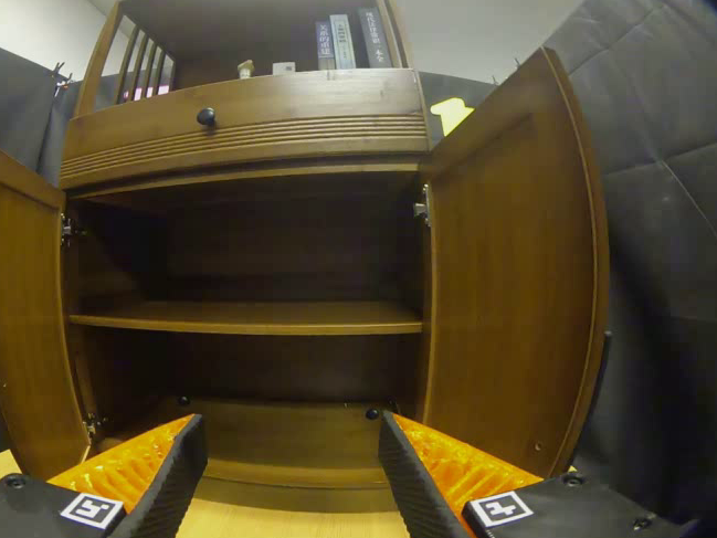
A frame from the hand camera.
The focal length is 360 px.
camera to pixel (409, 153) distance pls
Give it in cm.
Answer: 42.9 centimetres
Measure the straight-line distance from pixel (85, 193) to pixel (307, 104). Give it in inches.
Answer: 14.6 inches
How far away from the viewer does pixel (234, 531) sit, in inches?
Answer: 15.4 inches
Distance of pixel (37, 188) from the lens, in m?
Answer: 0.345 metres
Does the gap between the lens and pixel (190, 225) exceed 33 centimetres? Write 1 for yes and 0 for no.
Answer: 1
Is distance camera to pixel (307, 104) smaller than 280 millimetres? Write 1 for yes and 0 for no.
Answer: 0
